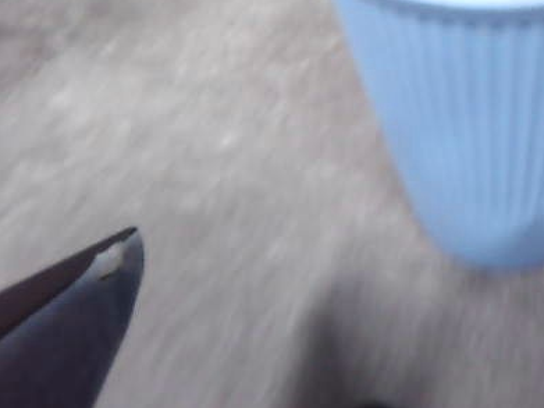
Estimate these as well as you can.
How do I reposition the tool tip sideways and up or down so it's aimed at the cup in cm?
Right by 2.6 cm, up by 5.0 cm.
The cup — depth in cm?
~10.2 cm.
